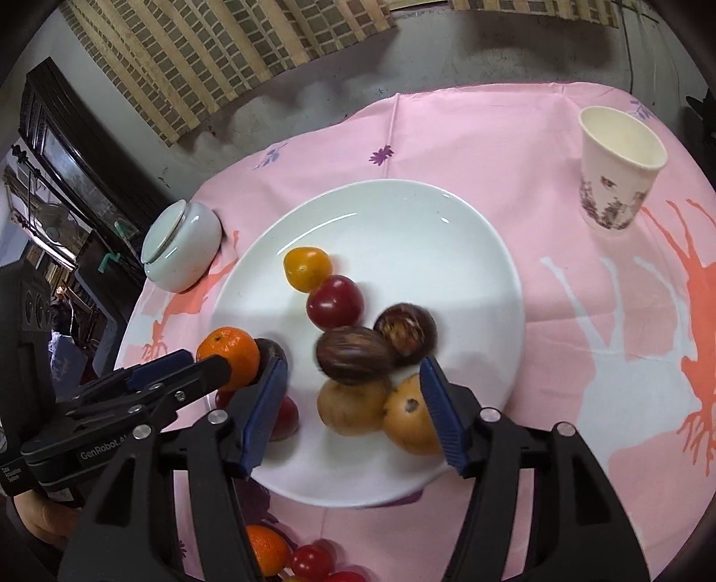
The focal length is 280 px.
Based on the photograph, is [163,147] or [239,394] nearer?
[239,394]

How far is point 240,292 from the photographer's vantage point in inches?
10.08

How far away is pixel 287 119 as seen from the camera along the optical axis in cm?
79.2

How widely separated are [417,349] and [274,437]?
0.364 ft

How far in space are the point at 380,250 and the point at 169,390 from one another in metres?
0.183

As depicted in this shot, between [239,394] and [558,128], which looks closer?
[239,394]

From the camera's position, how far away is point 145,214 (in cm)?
101.4

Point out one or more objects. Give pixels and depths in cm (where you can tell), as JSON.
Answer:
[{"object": "paper cup", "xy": [620, 165]}, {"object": "blurred dark brown fruit", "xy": [353, 356], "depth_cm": 14.0}, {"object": "plate", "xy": [403, 232], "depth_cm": 21.9}]

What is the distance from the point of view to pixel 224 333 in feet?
0.563

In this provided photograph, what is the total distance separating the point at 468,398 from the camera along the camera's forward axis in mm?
85

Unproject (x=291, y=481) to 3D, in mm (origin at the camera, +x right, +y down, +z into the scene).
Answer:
(-40, 120, 142)

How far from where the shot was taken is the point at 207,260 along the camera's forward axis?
1.099ft

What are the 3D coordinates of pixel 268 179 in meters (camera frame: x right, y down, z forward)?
(-0.123, -0.161, 0.355)

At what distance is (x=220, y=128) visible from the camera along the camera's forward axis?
2.688 feet

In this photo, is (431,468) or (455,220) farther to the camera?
(455,220)

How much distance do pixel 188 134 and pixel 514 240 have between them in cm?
119.9

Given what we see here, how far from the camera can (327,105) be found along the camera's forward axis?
0.737 metres

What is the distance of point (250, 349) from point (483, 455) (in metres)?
0.155
